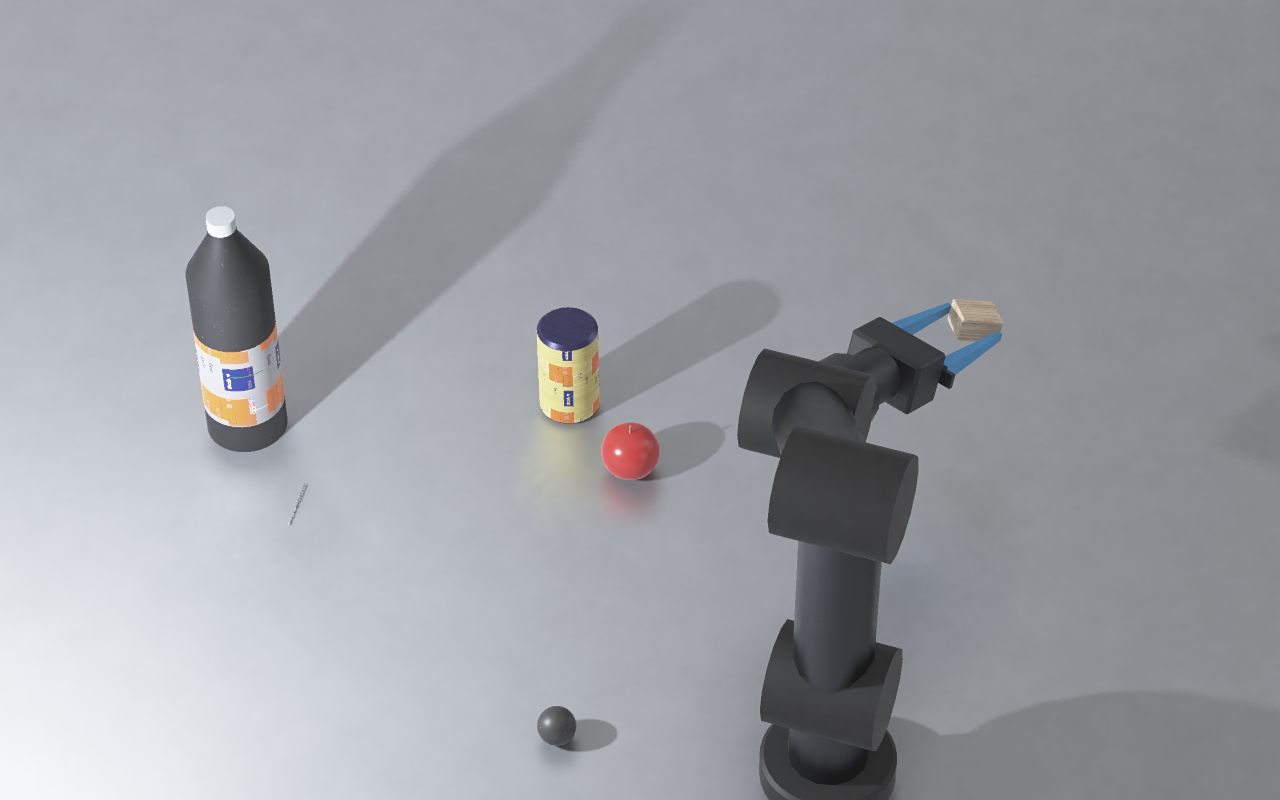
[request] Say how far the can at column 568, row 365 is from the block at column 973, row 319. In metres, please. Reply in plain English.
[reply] Somewhere around 0.44 metres.
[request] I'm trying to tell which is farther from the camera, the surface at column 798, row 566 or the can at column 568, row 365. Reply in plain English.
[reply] It's the can at column 568, row 365.
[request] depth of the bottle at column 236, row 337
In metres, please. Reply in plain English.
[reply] It's about 3.67 metres away.
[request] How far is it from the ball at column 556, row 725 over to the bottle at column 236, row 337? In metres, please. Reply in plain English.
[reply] approx 0.55 metres
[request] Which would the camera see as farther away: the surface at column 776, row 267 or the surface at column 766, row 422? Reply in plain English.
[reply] The surface at column 776, row 267 is deeper.
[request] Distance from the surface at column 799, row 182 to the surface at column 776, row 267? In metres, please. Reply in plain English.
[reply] It's about 0.15 metres.
